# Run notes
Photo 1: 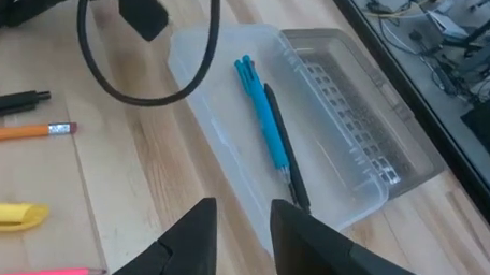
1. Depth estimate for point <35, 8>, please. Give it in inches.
10.5
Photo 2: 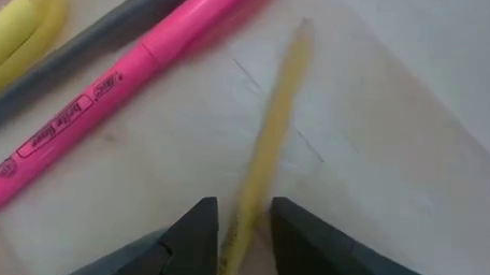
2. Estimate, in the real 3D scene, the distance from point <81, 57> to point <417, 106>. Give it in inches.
4.4
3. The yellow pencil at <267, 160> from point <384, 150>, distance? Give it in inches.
1.5
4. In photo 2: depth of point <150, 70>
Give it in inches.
4.4
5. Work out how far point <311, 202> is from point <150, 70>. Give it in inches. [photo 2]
2.6
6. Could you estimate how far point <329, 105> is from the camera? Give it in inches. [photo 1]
14.1
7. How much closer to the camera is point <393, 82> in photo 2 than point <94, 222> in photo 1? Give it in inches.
4.1
